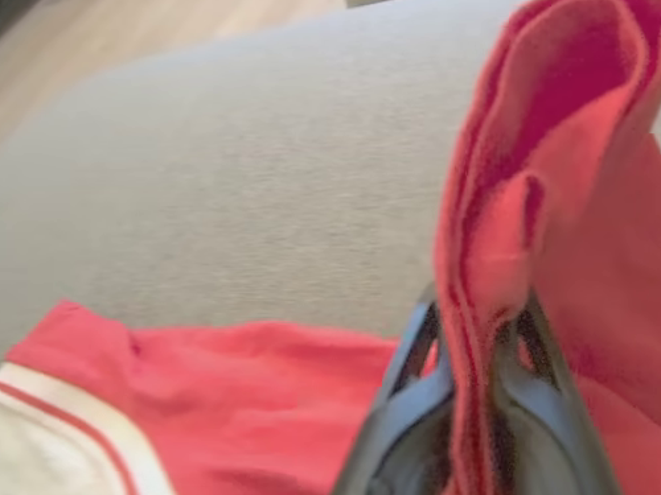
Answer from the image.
The spot at column 69, row 264 sits 0.401 m from the camera.
The straight-line distance between the spot at column 17, row 382 and the spot at column 337, row 298 is 0.136 m.
The spot at column 11, row 60 is more remote from the camera than the spot at column 127, row 107 by 1.532 m.
